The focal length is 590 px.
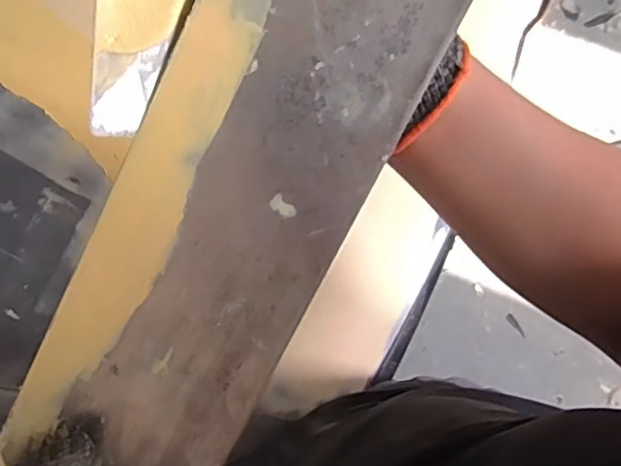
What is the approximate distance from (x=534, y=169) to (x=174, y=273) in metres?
0.184

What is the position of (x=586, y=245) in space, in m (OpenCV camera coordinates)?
(0.143, 0.006, 0.332)

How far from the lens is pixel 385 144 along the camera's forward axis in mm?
251

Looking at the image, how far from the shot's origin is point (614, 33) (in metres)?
1.711

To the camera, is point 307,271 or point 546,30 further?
point 546,30

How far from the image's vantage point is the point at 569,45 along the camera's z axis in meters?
1.681

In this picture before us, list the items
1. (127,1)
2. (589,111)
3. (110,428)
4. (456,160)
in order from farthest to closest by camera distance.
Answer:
(589,111)
(456,160)
(110,428)
(127,1)

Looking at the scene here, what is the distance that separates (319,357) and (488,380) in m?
0.915

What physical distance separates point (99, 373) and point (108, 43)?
146 mm

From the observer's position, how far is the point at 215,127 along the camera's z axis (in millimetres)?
244

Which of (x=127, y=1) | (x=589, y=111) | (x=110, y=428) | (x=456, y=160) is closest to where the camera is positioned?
(x=127, y=1)

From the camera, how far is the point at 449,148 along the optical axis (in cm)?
29.8

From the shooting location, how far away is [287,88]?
0.244 m

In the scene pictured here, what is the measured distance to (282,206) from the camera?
254 millimetres

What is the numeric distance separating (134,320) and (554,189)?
0.216 m

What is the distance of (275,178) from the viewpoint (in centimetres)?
25.1

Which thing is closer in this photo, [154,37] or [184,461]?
[154,37]

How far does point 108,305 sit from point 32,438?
0.076 meters

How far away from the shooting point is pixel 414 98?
9.79 inches

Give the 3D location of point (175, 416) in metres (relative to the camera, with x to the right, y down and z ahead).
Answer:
(-0.063, 0.085, 0.269)

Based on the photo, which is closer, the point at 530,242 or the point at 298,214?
the point at 298,214

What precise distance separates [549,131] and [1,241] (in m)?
0.417

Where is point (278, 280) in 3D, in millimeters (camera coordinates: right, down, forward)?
(-15, 21, 260)
